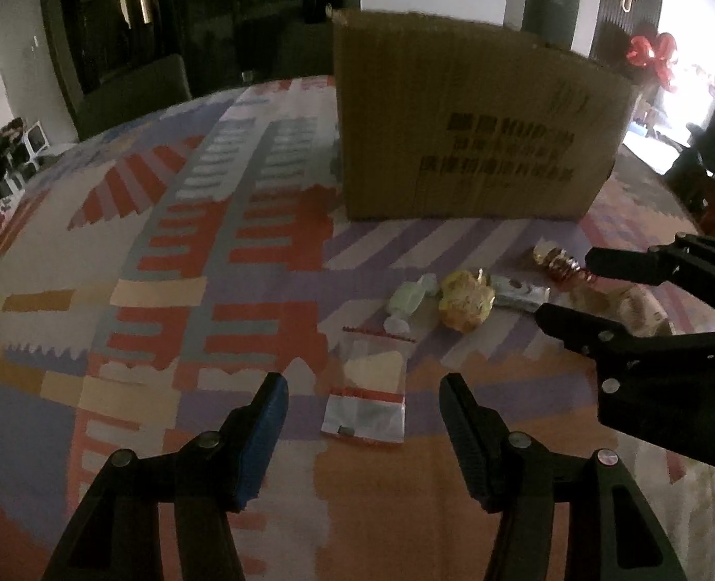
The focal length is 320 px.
Q1. please estimate depth for the surface at (543, 299)
Answer in millimeters. Number only.
A1. 191

Q2. Camera distance of the surface at (395, 167) in millimeters? Number only.
A2. 204

Q3. Tell me the distance from the viewpoint to the surface at (593, 109). Answer in millimeters. Number only.
A3. 151

Q4. camera distance: the surface at (567, 64) less than the surface at (447, 187)?
A4. Yes

